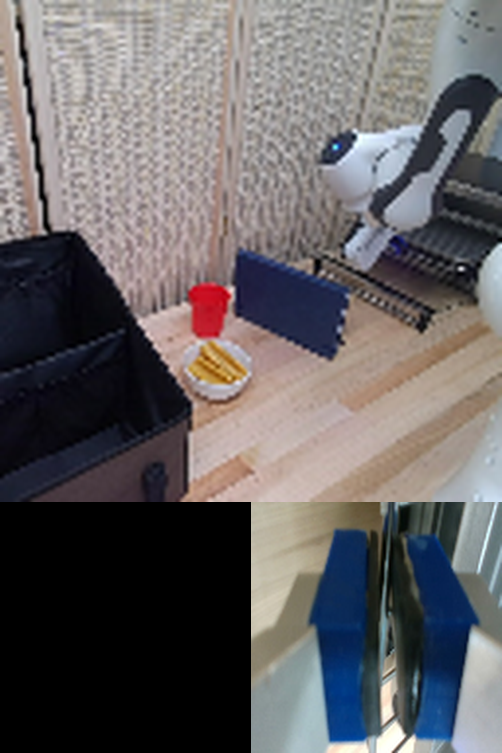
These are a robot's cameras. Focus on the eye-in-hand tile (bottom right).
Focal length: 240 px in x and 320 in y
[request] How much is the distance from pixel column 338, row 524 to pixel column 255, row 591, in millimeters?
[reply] The segment joining pixel column 338, row 524 and pixel column 255, row 591 has a length of 68 mm.
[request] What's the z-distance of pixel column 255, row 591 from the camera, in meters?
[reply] In camera coordinates, pixel column 255, row 591 has a depth of 0.158 m.
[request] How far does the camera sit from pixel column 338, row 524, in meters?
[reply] Along the camera's viewing axis, pixel column 338, row 524 is 0.182 m out.
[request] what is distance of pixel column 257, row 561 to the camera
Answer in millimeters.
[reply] Measured from the camera, pixel column 257, row 561 is 152 mm away.
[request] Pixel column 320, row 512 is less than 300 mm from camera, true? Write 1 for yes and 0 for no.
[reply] 1
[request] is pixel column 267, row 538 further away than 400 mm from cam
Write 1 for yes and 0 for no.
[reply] 0
